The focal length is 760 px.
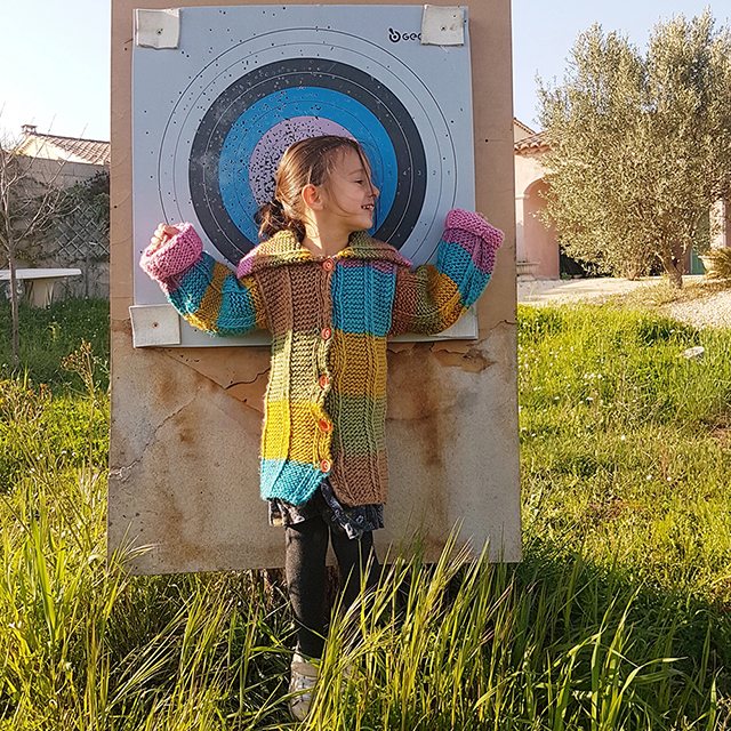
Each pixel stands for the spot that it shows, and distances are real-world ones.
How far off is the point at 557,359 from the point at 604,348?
1.27 feet

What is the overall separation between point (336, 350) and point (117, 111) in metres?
0.87

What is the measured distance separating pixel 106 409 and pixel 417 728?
6.83 ft

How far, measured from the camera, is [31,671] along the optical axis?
1614 mm

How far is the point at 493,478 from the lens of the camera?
2102mm

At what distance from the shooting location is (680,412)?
395 centimetres

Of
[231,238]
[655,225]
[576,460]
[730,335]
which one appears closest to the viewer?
[231,238]

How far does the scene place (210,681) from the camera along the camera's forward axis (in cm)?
182

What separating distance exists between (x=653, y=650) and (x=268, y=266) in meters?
1.26

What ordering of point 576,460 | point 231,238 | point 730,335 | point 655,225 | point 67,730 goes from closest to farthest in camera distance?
point 67,730
point 231,238
point 576,460
point 730,335
point 655,225

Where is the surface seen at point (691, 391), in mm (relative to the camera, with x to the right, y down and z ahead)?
(1749, 138, 4102)

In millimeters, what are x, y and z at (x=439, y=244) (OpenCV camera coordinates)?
(188, -308, 1956)

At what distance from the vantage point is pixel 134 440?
2.02 m

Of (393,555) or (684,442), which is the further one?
(684,442)

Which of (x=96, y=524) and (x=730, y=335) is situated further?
(x=730, y=335)

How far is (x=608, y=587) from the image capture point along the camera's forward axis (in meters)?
2.14

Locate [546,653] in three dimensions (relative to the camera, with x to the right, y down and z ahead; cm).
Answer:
(42, 66, 176)

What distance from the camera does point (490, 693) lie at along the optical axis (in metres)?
1.52

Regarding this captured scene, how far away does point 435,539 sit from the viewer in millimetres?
2104

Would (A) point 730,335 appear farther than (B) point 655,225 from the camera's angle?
No

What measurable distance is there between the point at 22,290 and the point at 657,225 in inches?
309

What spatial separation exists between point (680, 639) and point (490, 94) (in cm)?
156

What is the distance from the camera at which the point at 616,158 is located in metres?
10.1
